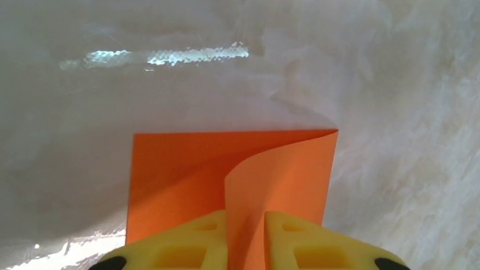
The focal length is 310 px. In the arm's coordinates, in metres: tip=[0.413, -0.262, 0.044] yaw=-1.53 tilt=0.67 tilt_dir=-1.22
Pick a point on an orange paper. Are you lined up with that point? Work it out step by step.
Orange paper: pixel (177, 172)
Going straight down, the gripper lands at: (205, 189)
Gap right in the picture ≈ -0.011 m
Gap up in the picture ≈ 0.009 m
Picture right, in the arm's axes = (cos(yaw), sin(yaw)) = (cos(-1.53), sin(-1.53)) = (0.041, -0.999)
Picture up, in the arm's axes = (-sin(yaw), cos(yaw)) = (0.999, 0.041)
Move = gap right * picture right + gap up * picture up = -0.011 * (0.041, -0.999) + 0.009 * (0.999, 0.041) = (0.009, 0.011) m
New position = tip + move = (0.413, -0.262) + (0.009, 0.011) = (0.422, -0.251) m
Length of the move = sqrt(0.009^2 + 0.011^2) = 0.014 m
Lined up (within 0.02 m)? 0.014 < 0.02, so yes
